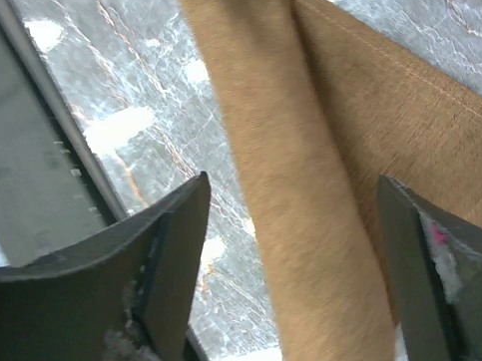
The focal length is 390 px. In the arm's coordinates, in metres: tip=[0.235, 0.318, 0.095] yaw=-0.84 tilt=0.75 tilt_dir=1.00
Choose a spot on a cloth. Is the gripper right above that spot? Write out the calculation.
Cloth: at (331, 109)
Spot straight below the gripper: (316, 158)
Gap right in the picture: about 0.002 m
Gap up in the picture: about 0.022 m
Picture right, in the arm's axes = (cos(yaw), sin(yaw)) = (cos(-0.84), sin(-0.84)) = (0.667, -0.745)
Picture up, in the arm's axes = (-sin(yaw), cos(yaw)) = (0.745, 0.667)
Move = gap right * picture right + gap up * picture up = 0.002 * (0.667, -0.745) + 0.022 * (0.745, 0.667) = (0.018, 0.013) m
Target = tip + move = (0.235, 0.318) + (0.018, 0.013) = (0.253, 0.331) m
Distance to move = sqrt(0.018^2 + 0.013^2) = 0.022 m
Lined up (within 0.02 m)? 0.022 >= 0.02, so no
